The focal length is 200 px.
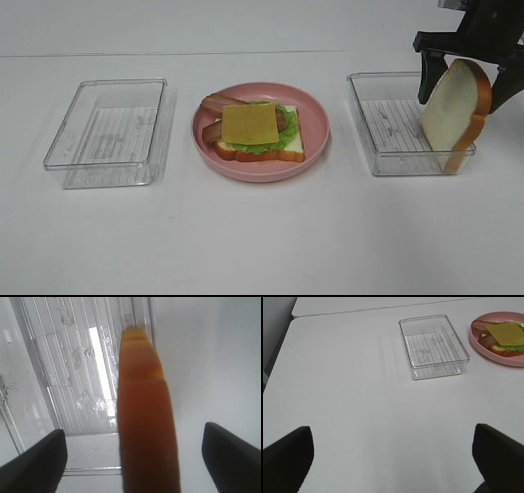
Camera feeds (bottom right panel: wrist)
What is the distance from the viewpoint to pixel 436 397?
0.438 meters

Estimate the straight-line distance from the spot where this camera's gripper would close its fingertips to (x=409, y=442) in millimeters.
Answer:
266

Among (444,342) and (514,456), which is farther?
(444,342)

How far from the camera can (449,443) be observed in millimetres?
371

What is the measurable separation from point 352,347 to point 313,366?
118 mm

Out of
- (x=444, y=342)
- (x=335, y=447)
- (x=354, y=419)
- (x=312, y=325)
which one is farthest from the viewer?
(x=312, y=325)

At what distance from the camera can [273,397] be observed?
0.459 meters

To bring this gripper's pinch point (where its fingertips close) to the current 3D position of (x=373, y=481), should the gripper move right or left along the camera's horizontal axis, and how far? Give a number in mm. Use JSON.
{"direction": "left", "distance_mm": 33}

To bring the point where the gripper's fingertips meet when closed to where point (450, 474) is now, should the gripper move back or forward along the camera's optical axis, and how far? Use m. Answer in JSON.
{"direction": "forward", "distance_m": 0.215}

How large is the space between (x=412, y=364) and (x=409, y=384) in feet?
0.200

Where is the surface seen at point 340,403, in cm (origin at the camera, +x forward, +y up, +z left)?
(44.0, -3.8, 11.5)

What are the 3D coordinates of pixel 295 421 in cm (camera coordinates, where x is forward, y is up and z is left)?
(41.7, -7.2, 20.1)

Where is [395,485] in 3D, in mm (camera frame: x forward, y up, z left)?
(328, -161, -5)

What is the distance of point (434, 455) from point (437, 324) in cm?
36.9

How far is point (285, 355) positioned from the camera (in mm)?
554

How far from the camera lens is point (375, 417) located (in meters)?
0.413

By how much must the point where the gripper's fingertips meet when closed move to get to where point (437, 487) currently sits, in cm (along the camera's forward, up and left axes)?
(20.3, -13.0, -7.0)

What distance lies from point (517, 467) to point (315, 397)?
0.434 m

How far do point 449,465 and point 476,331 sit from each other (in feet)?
1.218

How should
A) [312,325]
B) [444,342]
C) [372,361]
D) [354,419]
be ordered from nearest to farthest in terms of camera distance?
[354,419] → [372,361] → [444,342] → [312,325]

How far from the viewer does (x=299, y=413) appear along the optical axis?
1.407ft

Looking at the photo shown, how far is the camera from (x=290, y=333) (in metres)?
0.618

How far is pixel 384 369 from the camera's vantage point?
1.645 feet

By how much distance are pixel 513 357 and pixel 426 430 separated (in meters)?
0.298

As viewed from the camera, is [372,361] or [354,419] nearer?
[354,419]

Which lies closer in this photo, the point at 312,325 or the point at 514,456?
the point at 514,456

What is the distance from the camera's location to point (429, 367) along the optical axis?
1.449 ft
